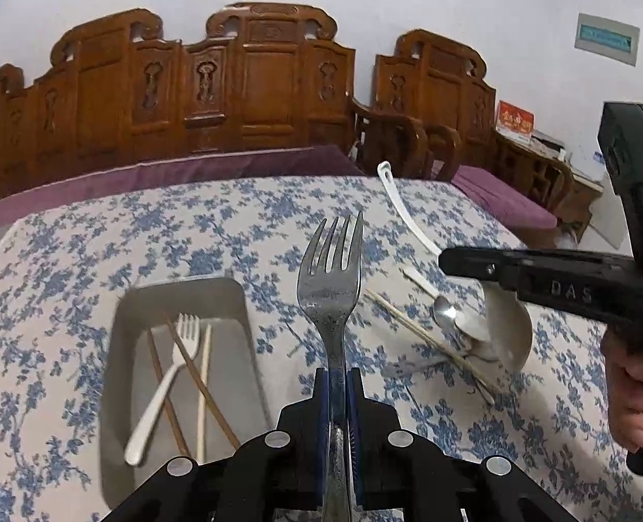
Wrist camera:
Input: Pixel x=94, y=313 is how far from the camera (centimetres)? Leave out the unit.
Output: 29
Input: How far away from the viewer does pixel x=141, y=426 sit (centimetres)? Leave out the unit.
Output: 19
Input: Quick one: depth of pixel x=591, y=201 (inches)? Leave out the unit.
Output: 50
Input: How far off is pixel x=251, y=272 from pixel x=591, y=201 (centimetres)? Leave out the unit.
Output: 187
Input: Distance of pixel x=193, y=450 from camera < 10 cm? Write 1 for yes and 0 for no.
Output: 0
